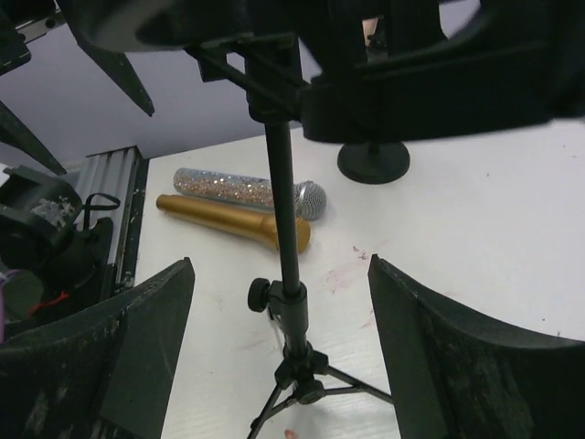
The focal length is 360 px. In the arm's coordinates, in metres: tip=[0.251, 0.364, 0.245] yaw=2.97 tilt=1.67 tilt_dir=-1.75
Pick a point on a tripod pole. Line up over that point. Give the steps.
Tripod pole: at (280, 184)
Where the gripper would land: (303, 403)
Offset right in the image ≈ 0.001 m
Offset up in the image ≈ 0.034 m
Image right, in the arm's axes = (cos(yaw), sin(yaw)) = (cos(2.97), sin(2.97)) = (-0.985, 0.171)
Image up, in the arm's axes = (-sin(yaw), cos(yaw)) = (-0.171, -0.985)
Move = offset right × image right + offset up × image up = 0.001 × (-0.985, 0.171) + 0.034 × (-0.171, -0.985) = (-0.007, -0.033) m
New position = tip + move = (0.251, 0.364) + (-0.007, -0.033) = (0.244, 0.331) m
Distance to move = √((-0.007)² + (-0.033)²) = 0.034 m
Lined up before the move (within 0.02 m)? 0.034 ≥ 0.02, so no
